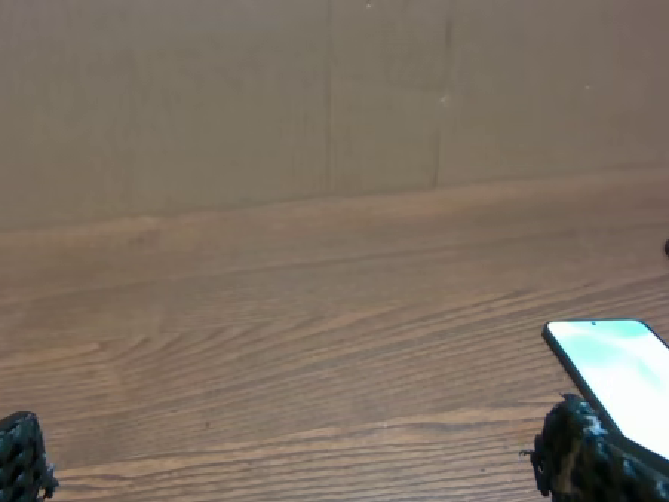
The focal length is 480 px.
Q1. Can you tell me the distance from the gripper's fingers to the phone (cm)?
A1. 32

